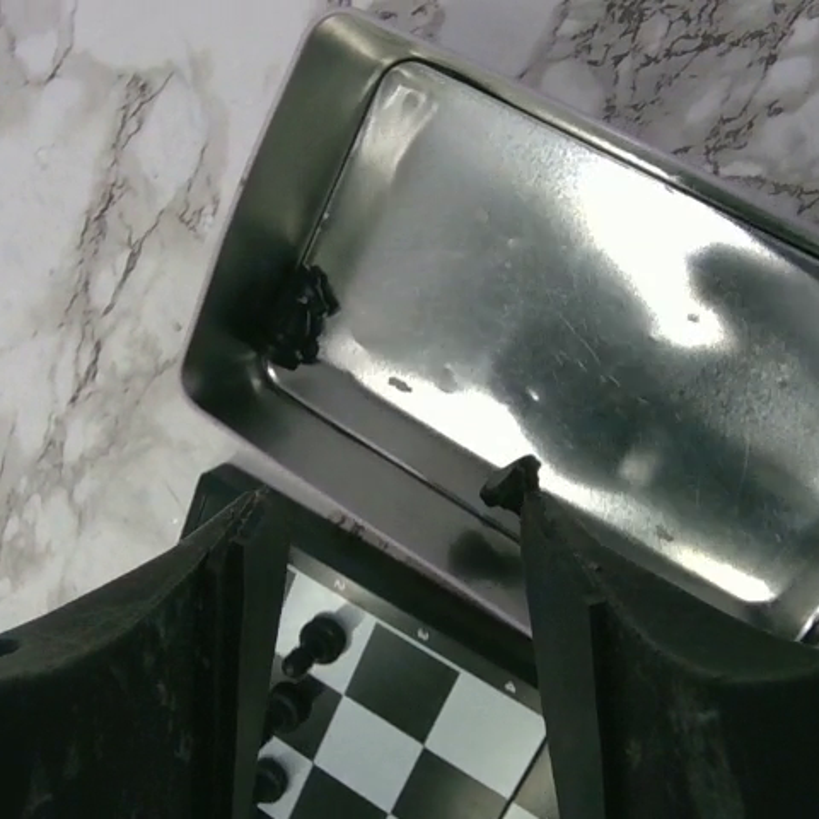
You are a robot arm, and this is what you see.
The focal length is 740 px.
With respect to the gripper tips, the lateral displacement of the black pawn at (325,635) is 3 cm to the left.
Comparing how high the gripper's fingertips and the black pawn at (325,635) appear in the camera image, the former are higher.
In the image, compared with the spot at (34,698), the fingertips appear higher.
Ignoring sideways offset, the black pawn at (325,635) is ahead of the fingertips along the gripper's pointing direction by 2 cm.
